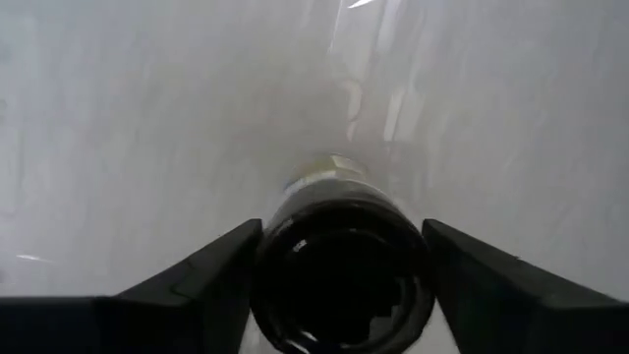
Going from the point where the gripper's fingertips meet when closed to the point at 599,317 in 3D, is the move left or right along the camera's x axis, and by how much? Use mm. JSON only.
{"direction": "right", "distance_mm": 32}

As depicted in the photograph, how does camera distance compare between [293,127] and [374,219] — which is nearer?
[374,219]

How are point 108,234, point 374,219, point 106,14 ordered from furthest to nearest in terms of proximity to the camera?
point 108,234 → point 106,14 → point 374,219

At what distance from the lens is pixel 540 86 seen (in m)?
0.162

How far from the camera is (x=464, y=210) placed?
0.176 m

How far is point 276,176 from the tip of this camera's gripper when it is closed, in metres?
0.073

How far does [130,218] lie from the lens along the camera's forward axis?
17.7cm

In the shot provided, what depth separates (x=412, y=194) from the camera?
0.174 meters

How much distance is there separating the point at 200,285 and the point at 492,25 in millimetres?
175

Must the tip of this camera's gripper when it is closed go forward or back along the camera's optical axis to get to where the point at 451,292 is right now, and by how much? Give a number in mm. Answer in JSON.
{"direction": "back", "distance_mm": 23}

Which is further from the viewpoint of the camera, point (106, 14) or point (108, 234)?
point (108, 234)

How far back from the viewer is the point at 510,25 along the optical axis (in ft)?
0.514

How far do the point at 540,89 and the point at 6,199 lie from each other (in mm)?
293

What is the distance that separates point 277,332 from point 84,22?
17.5 cm

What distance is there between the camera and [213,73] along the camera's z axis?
6.36 inches

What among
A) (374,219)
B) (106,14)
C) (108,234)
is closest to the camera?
(374,219)

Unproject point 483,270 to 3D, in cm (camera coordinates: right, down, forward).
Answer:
(3.8, 2.1, 7.3)

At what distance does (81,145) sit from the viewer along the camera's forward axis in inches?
6.64

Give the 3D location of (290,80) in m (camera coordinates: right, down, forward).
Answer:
(-0.013, -0.051, 0.162)

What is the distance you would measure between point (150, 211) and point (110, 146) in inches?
1.61

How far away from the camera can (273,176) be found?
0.172 metres

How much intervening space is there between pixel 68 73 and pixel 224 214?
0.353 ft

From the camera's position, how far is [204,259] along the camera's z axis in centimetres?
7.3

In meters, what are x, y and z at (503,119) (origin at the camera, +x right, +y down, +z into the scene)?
(0.098, -0.032, 0.166)

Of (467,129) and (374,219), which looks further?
(467,129)

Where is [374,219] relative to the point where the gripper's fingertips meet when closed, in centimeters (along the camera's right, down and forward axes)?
(0.4, -0.9, -3.1)

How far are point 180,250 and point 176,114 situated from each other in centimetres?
7.6
